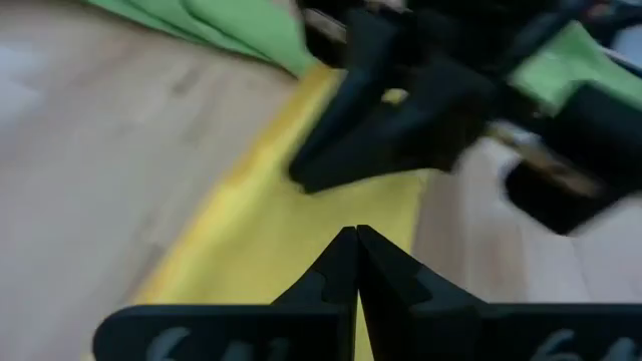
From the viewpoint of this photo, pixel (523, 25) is 135 millimeters away.
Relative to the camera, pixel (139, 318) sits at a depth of 35 millimeters.
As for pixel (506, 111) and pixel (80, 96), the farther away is pixel (80, 96).
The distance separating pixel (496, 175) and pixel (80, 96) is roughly 298 millimeters.
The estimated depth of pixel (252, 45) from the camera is 257 millimeters.
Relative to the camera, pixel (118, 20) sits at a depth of 245 millimeters.
